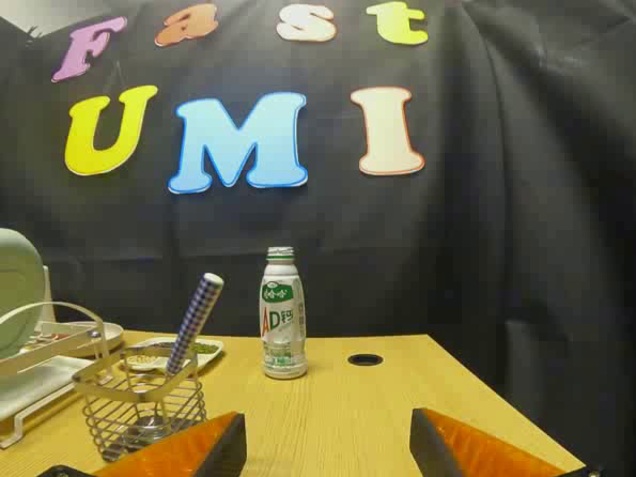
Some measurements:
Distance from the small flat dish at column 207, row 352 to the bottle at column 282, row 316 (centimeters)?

I'd say 17.6 cm.

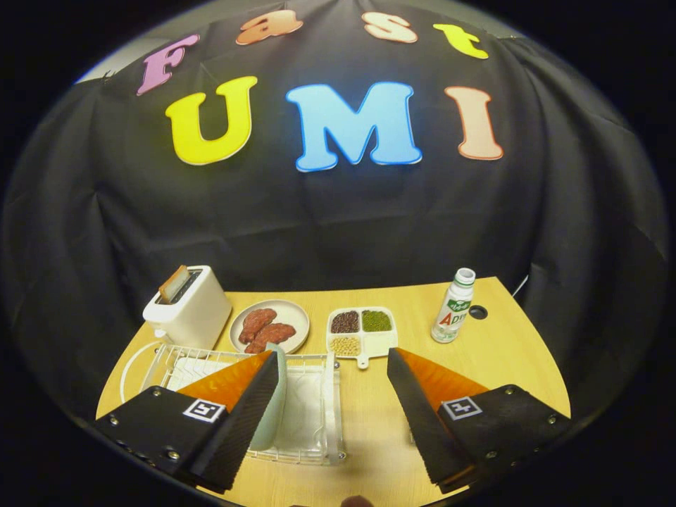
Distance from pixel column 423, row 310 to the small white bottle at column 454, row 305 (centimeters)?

I'd say 18.3 cm.

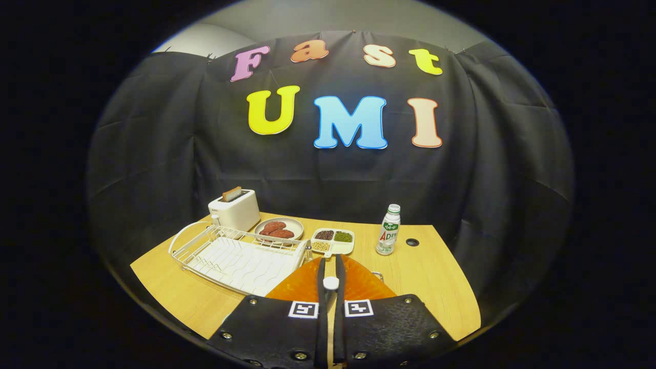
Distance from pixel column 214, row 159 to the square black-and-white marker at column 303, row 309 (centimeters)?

I'd say 107.8 cm.

